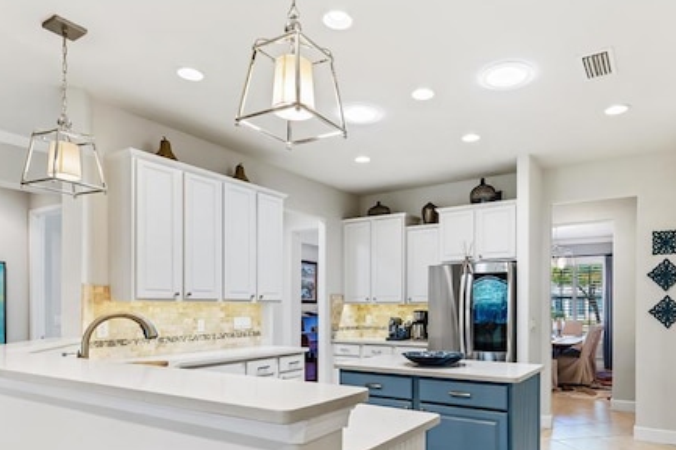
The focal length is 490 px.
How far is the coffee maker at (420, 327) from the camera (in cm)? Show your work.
Edges: (419, 309), (419, 340)
Actual span ≈ 37.2 cm
Apparent span = 340 - 309 = 31 px
Distance = focal length × actual span / apparent span = 490 × 37.2 / 31 = 588.0 cm
